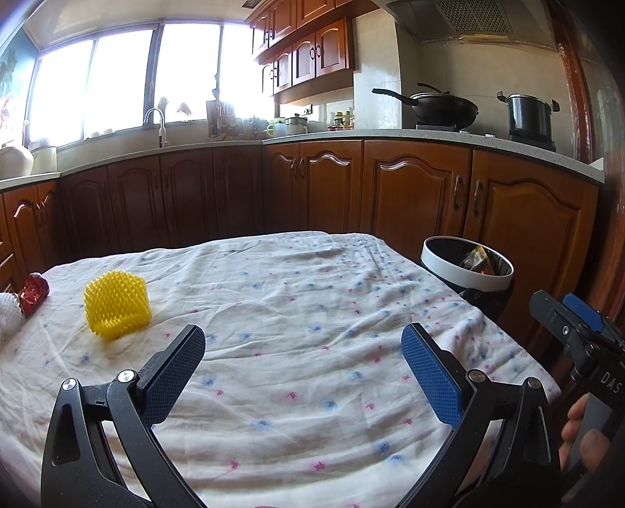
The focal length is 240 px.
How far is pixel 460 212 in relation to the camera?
61.8cm

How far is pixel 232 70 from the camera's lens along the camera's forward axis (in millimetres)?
1708

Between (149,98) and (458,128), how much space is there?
2.20 meters

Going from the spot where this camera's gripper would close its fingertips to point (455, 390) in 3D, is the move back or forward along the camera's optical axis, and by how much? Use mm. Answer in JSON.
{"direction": "back", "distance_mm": 73}

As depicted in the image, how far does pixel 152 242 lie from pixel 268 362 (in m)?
1.44

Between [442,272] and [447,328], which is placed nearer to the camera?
[447,328]

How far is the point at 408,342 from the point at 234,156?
5.207ft

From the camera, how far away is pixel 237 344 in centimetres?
22.8

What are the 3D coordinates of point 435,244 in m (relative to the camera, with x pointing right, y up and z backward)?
(0.282, 0.027, -0.449)

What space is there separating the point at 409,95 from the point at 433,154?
0.58 metres

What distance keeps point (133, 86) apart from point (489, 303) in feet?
8.29

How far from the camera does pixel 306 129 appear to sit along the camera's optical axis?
1584 mm

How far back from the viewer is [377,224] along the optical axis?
0.92 m

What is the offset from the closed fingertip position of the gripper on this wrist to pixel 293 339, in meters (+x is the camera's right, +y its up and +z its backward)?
(-0.007, -0.050, -0.106)

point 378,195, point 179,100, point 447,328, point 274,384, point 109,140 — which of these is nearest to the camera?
point 274,384

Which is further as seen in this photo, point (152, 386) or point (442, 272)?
point (442, 272)

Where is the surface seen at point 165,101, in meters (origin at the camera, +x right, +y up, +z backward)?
(-1.078, 1.241, -1.398)

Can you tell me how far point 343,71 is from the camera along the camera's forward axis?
3.650 feet

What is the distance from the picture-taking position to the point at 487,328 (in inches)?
8.66

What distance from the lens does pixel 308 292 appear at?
1.055ft

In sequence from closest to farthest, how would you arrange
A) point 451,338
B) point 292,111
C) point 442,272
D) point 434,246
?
point 451,338, point 442,272, point 434,246, point 292,111

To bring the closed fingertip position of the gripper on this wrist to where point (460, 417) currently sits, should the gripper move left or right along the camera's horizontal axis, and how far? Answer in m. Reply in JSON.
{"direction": "right", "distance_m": 0.050}

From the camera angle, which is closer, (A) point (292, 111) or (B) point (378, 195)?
(B) point (378, 195)

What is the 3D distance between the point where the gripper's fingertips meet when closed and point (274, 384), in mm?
93

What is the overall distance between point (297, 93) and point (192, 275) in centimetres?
194.9

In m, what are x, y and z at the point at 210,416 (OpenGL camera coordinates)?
(-0.070, -0.124, -0.147)

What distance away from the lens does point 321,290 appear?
0.32 meters
